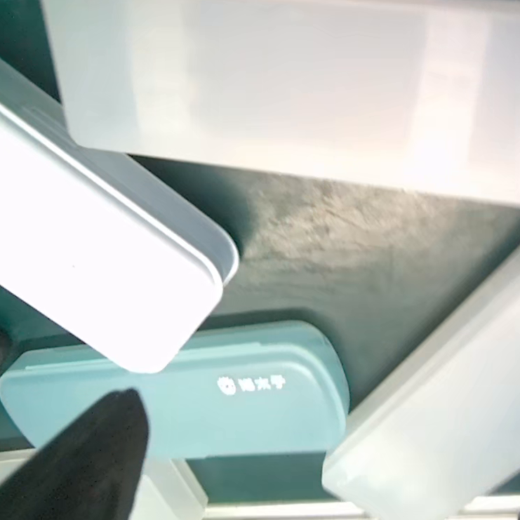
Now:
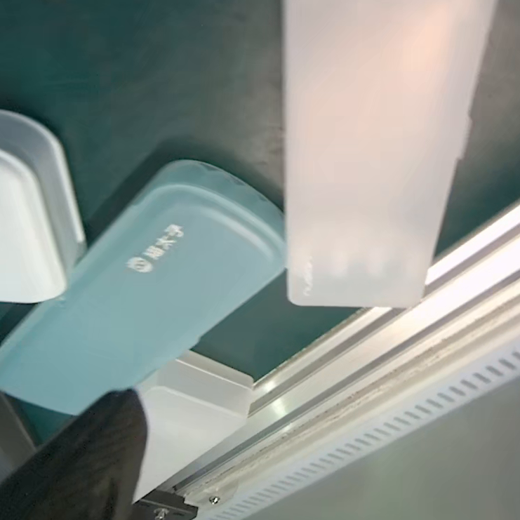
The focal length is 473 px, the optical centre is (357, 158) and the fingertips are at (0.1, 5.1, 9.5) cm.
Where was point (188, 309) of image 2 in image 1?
[224, 433]
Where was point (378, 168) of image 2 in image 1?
[454, 426]
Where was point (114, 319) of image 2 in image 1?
[163, 406]
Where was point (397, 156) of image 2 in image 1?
[472, 427]
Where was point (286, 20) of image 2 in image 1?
[483, 307]
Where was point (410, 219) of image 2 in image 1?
[452, 477]
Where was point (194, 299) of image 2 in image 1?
[237, 430]
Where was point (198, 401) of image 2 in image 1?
[161, 498]
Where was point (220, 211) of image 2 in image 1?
[319, 384]
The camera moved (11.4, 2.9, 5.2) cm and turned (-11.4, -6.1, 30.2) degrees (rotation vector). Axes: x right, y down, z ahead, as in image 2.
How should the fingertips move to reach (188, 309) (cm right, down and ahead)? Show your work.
In image 1: (224, 433)
Lens distortion: small
Corrected for the turn = (224, 433) rotated by (11.4, 6.1, -30.2) degrees = (401, 334)
Parallax in x = 401 - 188 = 213 px
Pixels from centre = 401 - 357 = 44 px
Depth = (focal length * move right - pixels from centre * move ahead) / parallax = (473 * 11.4 - 44 * 5.2) / 213 = (5392.2 - 228.8) / 213 = 5163.4 / 213 = 24.2 cm
Right of the camera ~ -8.7 cm
Down from the camera ~ 7.2 cm
Offset = (right, down, depth) - fingertips = (-8.7, 7.2, 24.2) - (0.1, 5.1, 9.5) = (-8.8, 2.1, 14.7) cm
If I closed now, would that point be between the fingertips? no
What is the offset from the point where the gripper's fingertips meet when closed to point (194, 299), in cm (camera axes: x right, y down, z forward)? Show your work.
In image 1: (237, 430)
Lens distortion: small
Corrected for the turn = (237, 430) rotated by (11.4, 6.1, -30.2) degrees = (410, 327)
Parallax in x = 410 - 194 = 216 px
Pixels from centre = 410 - 357 = 53 px
Depth = (focal length * move right - pixels from centre * move ahead) / parallax = (473 * 11.4 - 53 * 5.2) / 216 = (5392.2 - 275.6) / 216 = 5116.6 / 216 = 23.7 cm
Right of the camera ~ -8.2 cm
Down from the camera ~ 6.6 cm
Offset = (right, down, depth) - fingertips = (-8.2, 6.6, 23.7) - (0.1, 5.1, 9.5) = (-8.3, 1.5, 14.2) cm
If I closed now, would that point be between the fingertips? no
